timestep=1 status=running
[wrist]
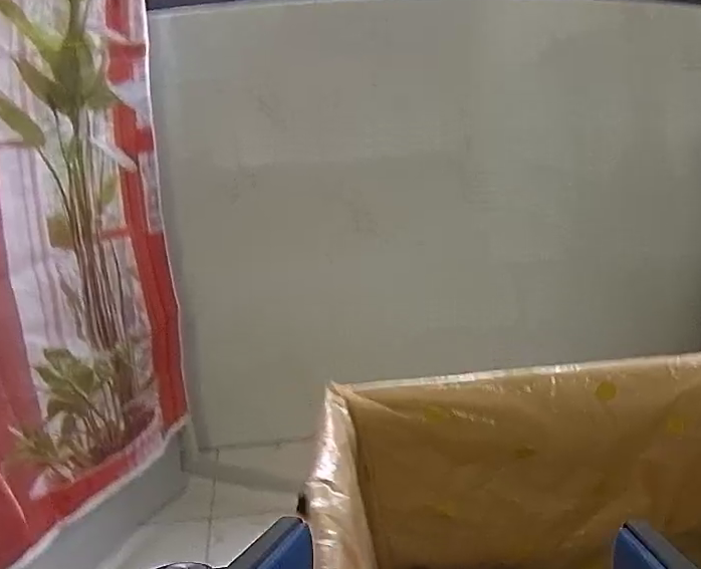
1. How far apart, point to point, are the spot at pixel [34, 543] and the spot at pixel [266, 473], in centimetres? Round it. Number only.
56
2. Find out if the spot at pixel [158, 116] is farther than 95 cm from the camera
Yes
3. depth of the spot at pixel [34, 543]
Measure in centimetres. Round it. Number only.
95
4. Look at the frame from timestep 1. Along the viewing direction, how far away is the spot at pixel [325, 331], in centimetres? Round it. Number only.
147
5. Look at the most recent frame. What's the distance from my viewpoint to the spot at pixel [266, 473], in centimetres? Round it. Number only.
142
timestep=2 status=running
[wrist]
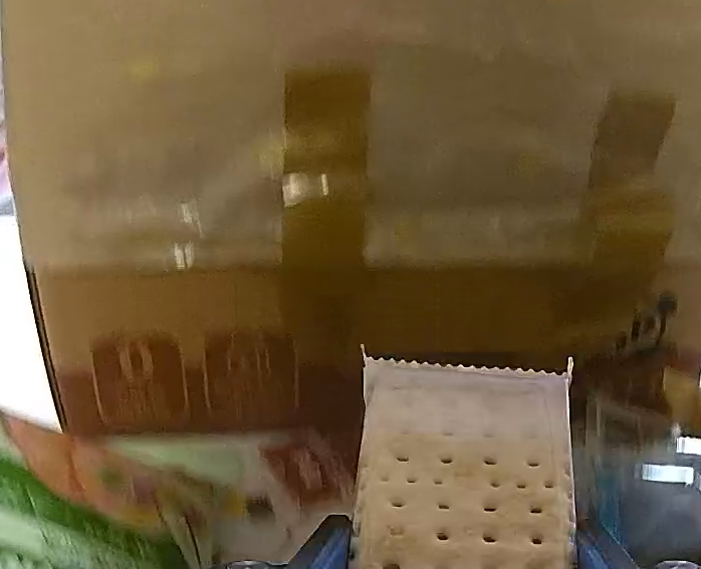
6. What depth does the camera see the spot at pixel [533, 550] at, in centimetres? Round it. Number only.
13
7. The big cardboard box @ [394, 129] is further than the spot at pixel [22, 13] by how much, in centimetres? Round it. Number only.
5
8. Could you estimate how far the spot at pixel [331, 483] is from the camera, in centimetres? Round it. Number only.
28
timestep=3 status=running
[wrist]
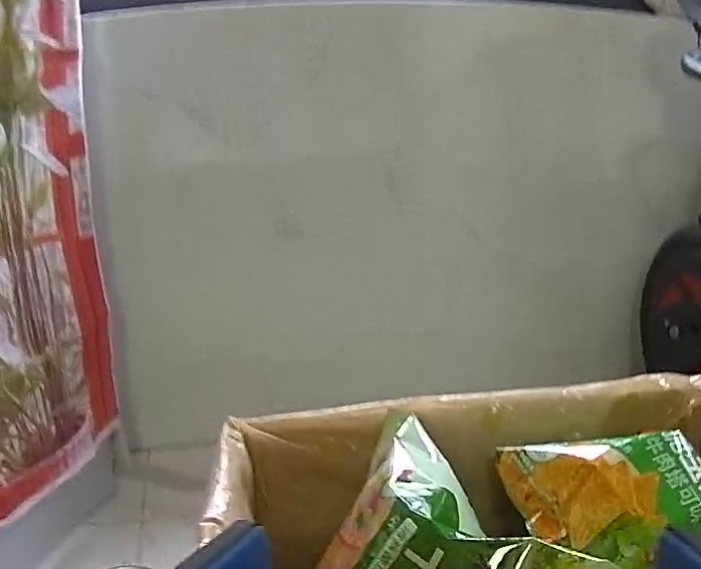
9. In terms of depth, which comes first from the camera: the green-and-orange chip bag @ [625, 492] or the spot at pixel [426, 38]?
green-and-orange chip bag @ [625, 492]
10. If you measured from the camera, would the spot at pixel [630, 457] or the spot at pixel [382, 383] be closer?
spot at pixel [630, 457]
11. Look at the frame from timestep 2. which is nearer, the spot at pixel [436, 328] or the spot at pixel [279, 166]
spot at pixel [279, 166]
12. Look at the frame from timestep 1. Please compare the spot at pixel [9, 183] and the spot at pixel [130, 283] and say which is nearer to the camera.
spot at pixel [9, 183]
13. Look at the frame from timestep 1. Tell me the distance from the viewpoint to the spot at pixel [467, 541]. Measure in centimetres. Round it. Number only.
32
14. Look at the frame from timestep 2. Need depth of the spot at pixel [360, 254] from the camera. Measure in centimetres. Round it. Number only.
27
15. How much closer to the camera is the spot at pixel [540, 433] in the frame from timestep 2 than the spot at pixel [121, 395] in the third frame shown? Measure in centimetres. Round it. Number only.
129
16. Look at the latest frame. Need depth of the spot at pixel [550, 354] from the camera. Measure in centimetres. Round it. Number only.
161
